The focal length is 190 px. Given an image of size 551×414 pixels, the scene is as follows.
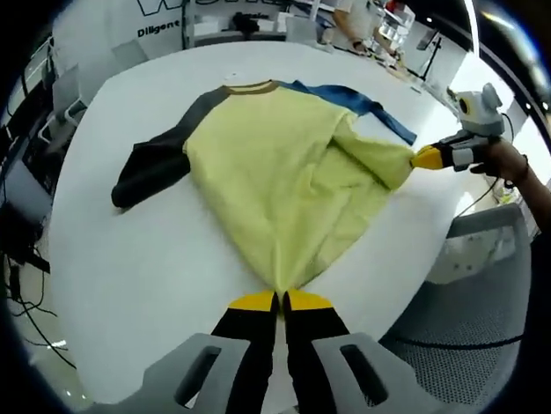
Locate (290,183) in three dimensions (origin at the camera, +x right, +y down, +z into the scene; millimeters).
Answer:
(18, -27, 213)

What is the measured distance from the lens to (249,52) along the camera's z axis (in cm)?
56.3

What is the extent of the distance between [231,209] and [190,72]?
0.497 metres

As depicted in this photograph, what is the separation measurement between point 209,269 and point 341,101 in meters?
0.423

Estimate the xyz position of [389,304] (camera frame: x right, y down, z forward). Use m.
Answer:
(0.128, 0.110, 0.161)

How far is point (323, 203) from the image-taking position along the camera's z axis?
0.197 meters

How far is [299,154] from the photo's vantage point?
23.4cm

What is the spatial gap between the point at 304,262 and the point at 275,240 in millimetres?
33

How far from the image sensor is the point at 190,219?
185 mm

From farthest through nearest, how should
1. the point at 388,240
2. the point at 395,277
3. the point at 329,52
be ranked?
the point at 329,52
the point at 388,240
the point at 395,277

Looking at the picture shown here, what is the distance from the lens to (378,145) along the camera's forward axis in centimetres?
22.1

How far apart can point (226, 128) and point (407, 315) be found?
35.6 cm

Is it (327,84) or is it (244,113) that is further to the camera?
(327,84)

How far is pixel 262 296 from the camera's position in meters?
0.099

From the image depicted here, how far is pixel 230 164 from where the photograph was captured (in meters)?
0.216

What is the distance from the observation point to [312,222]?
18.0 centimetres

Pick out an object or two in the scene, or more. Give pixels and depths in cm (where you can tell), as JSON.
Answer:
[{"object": "grey mesh chair", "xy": [486, 322]}, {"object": "round white table", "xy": [151, 261], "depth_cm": 15.5}]

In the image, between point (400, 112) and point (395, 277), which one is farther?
point (400, 112)
